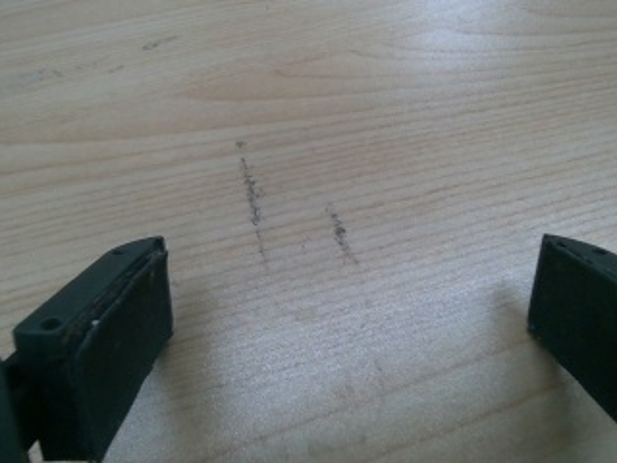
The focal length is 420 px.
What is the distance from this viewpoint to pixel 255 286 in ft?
0.356

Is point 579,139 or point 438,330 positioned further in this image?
point 579,139

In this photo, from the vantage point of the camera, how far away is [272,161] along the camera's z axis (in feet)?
0.412

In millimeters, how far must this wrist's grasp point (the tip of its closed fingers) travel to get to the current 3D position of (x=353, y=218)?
12

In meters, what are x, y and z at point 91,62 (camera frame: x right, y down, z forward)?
(-0.077, -0.060, 0.147)

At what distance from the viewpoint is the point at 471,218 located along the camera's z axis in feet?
0.382

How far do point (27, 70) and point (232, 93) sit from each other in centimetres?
7.6

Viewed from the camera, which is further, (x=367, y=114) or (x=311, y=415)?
(x=367, y=114)

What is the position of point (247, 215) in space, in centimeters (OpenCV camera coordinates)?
(-1.7, -0.5, 11.8)

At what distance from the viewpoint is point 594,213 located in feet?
0.382

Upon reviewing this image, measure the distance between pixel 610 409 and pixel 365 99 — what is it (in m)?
0.103

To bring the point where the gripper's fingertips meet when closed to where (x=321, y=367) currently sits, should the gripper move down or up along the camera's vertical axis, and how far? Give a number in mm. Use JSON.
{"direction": "down", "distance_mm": 25}

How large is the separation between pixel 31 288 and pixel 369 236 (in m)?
0.092

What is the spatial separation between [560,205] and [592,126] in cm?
3.3

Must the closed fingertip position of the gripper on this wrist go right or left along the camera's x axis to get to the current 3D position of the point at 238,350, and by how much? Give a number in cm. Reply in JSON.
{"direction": "left", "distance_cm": 2.6}

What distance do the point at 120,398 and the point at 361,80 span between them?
0.116m

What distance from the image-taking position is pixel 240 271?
11.1cm

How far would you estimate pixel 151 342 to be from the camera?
80 mm

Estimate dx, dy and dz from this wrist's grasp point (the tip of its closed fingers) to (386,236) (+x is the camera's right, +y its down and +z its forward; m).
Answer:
(0.013, -0.006, 0.001)

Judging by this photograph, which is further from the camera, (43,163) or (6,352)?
(43,163)

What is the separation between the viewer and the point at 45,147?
0.131 meters

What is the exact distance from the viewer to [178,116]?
135 millimetres

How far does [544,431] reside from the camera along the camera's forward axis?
0.092 metres

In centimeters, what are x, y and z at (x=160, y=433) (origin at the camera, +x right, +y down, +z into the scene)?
(-3.3, 4.6, 9.4)
